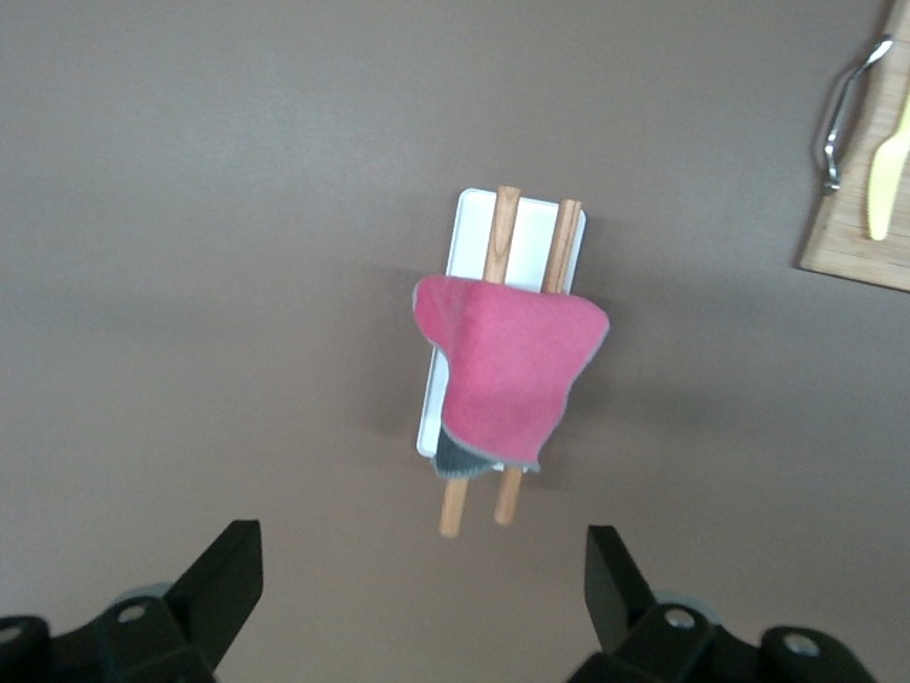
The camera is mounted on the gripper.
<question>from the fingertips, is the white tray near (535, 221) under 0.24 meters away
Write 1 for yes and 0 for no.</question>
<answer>0</answer>
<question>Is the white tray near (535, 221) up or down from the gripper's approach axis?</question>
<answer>up</answer>
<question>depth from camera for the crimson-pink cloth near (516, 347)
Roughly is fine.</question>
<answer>0.36 meters</answer>
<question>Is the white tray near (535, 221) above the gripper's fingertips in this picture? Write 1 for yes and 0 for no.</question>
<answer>1</answer>
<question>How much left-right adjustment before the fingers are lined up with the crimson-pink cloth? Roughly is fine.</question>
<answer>0.05 meters to the right</answer>
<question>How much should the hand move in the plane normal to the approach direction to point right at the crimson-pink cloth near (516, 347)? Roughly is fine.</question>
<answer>0.05 meters to the right and 0.04 meters up</answer>
